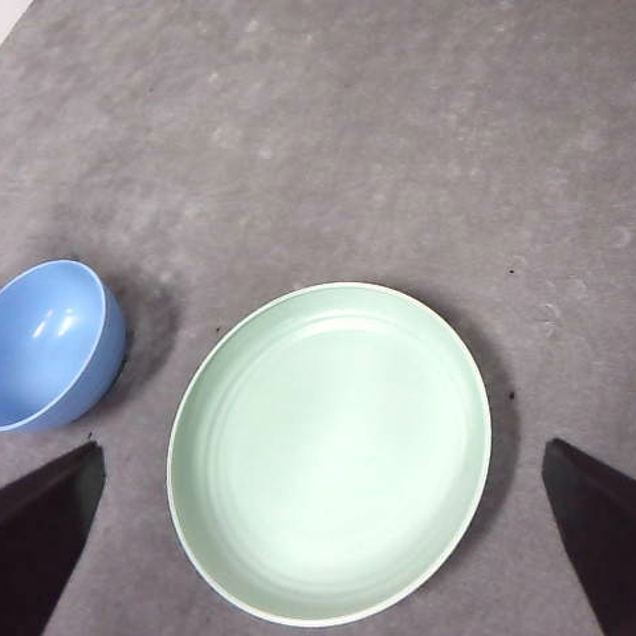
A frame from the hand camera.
How much do the fingers need to go left or right to get in line with the bowl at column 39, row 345?

Left by 9.1 inches

Check whether the plate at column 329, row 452 sits less than 20 inches away from the jaw tips. Write 1 for yes and 0 for no.

1

distance camera the bowl

Roughly 19.2 inches

